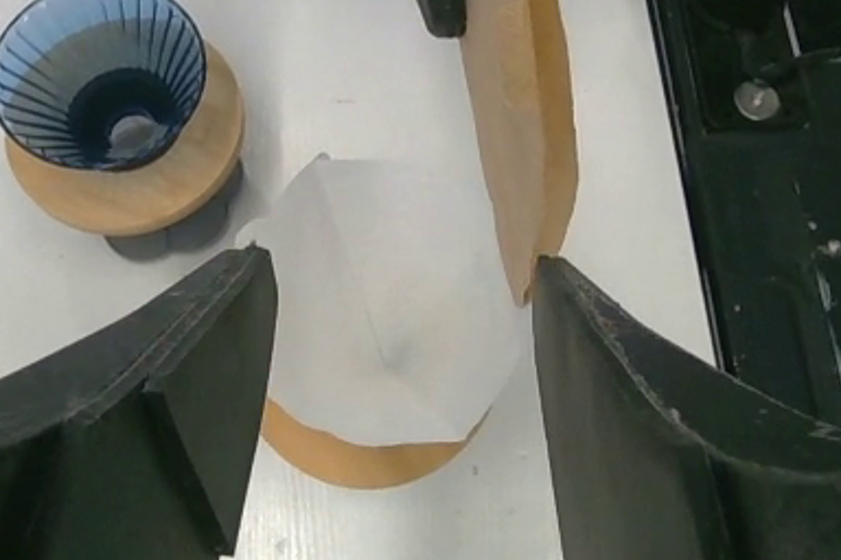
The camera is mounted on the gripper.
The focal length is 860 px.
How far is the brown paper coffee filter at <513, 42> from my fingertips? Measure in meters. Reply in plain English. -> Around 0.042 m, I'd say.
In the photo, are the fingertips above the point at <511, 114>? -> No.
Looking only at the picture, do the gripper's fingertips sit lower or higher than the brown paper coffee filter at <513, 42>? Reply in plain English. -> The gripper's fingertips are lower in the picture.
